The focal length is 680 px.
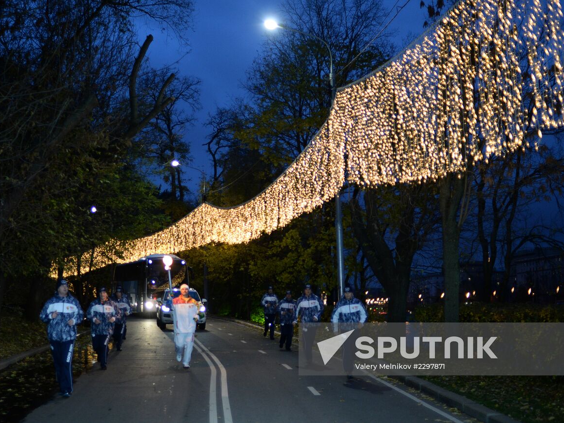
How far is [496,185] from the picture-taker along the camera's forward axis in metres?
18.4

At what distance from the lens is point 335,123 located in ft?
59.1

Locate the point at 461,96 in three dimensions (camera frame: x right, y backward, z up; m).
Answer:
(3.66, -13.82, 2.34)

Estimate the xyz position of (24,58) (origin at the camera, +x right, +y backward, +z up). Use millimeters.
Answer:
(-5948, -15573, 3529)

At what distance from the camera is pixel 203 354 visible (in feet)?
61.6

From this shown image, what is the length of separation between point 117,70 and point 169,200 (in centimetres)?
3933

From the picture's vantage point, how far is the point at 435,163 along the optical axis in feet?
48.3

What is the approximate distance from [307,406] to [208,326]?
1081 inches

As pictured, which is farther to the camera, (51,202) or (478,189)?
(478,189)

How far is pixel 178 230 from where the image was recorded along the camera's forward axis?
37.5 meters

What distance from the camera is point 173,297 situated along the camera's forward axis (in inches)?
621

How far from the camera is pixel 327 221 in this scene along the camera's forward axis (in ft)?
101

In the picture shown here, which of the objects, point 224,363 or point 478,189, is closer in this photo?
point 224,363

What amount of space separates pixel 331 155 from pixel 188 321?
6.40 meters

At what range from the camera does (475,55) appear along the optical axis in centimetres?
1282

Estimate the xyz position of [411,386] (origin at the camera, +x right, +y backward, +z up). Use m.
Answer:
(2.43, -12.76, -3.29)

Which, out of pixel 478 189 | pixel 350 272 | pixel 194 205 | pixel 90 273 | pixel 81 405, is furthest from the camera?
pixel 194 205

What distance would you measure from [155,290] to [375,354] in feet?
92.3

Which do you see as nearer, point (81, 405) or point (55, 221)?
point (81, 405)

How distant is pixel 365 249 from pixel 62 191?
11.1 metres

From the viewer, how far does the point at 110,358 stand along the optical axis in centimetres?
1807

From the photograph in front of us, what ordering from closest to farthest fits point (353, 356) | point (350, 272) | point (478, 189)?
point (353, 356) → point (478, 189) → point (350, 272)

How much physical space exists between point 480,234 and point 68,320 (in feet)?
68.4
